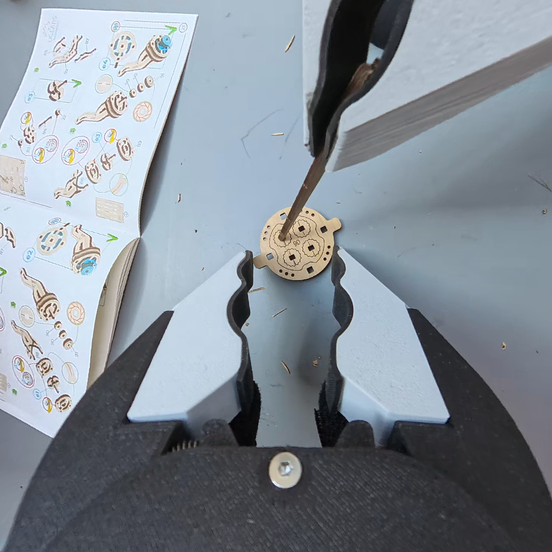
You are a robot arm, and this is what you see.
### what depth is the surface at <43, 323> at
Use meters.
0.195 m

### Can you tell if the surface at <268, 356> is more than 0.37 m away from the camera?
no

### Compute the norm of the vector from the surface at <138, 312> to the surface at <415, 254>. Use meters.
0.175 m

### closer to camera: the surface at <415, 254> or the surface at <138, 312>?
the surface at <415, 254>

